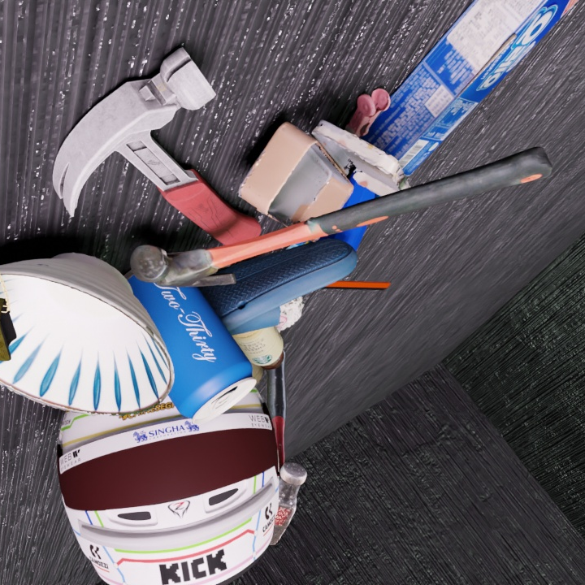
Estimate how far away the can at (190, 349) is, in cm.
69.3
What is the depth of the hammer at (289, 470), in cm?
97.5
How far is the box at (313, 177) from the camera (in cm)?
67.9
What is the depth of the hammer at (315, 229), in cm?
61.5
